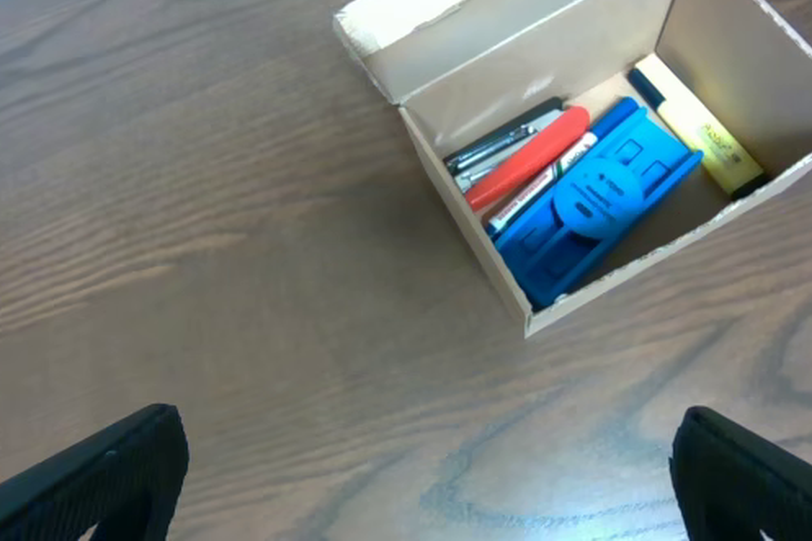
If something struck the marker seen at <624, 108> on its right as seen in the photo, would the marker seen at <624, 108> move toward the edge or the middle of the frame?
The middle

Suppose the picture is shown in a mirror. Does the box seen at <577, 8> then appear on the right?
No

